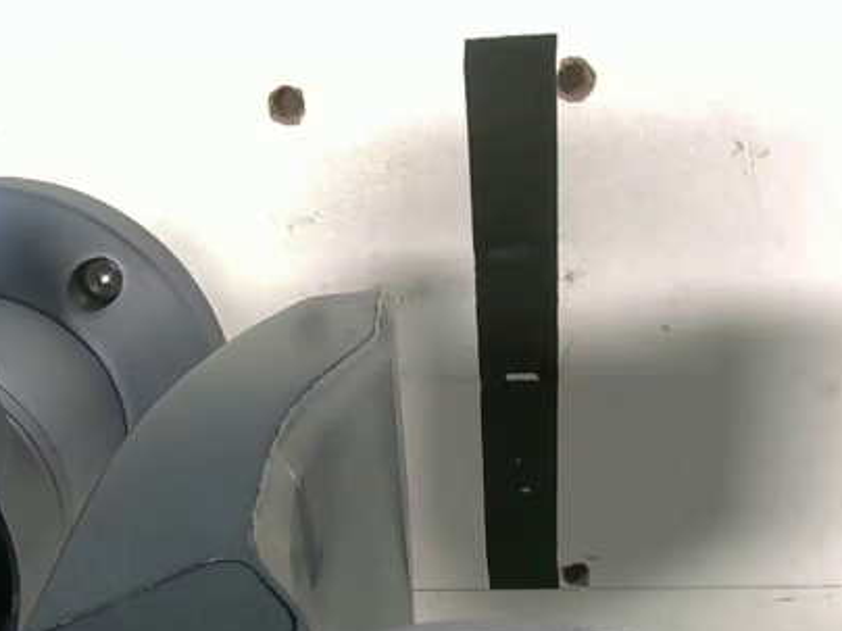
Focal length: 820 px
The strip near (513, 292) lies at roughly 20.0 cm from the camera.
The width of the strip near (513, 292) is 2.0 cm.
